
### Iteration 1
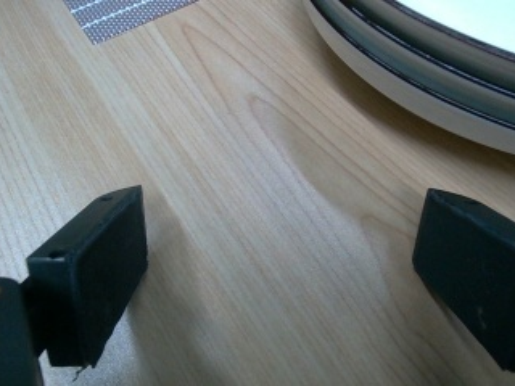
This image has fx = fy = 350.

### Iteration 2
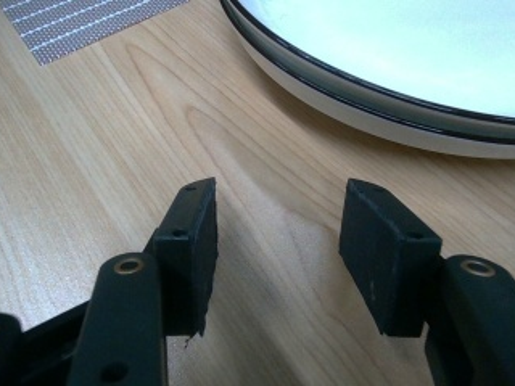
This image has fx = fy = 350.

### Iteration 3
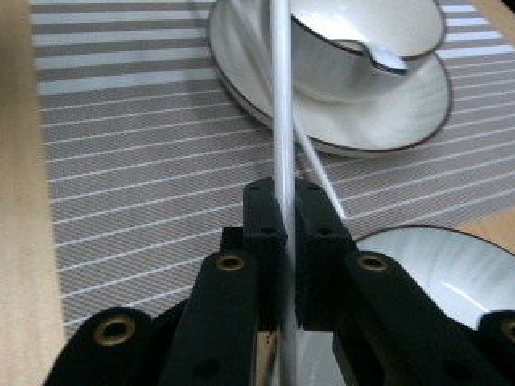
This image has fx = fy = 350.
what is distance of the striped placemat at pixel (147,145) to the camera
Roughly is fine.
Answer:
0.21 m.
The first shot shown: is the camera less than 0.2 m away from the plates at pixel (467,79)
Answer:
Yes.
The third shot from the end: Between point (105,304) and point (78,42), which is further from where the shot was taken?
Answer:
Point (78,42).
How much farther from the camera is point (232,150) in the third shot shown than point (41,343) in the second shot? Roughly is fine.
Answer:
0.16 m.
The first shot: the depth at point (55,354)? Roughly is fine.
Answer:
0.06 m.
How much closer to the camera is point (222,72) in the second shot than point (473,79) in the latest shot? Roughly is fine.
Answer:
0.18 m.
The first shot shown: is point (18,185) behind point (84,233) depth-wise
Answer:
Yes.
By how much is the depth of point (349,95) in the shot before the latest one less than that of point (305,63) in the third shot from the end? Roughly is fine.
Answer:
0.04 m.
